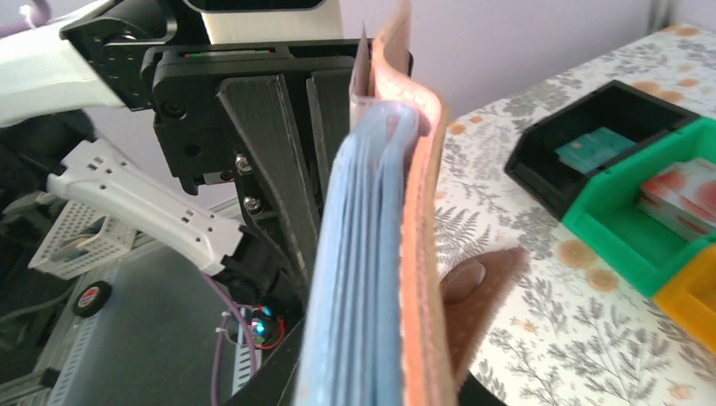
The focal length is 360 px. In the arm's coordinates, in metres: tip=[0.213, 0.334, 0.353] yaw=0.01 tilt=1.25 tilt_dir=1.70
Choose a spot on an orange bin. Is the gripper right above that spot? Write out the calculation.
Orange bin: pixel (685, 298)
Spot straight below the gripper: below the picture
Gap right in the picture ≈ 0.198 m
Gap up in the picture ≈ 0.132 m
Picture right, in the arm's axes = (cos(yaw), sin(yaw)) = (cos(0.01), sin(0.01)) = (1.000, 0.010)
Picture up, in the arm's axes = (-sin(yaw), cos(yaw)) = (-0.010, 1.000)
Move = gap right × picture right + gap up × picture up = 0.198 × (1.000, 0.010) + 0.132 × (-0.010, 1.000) = (0.197, 0.134) m
Target = tip + move = (0.213, 0.334) + (0.197, 0.134) = (0.410, 0.468) m
Distance to move = √(0.197² + 0.134²) = 0.238 m
Lined up (within 0.02 m)? 0.238 ≥ 0.02, so no
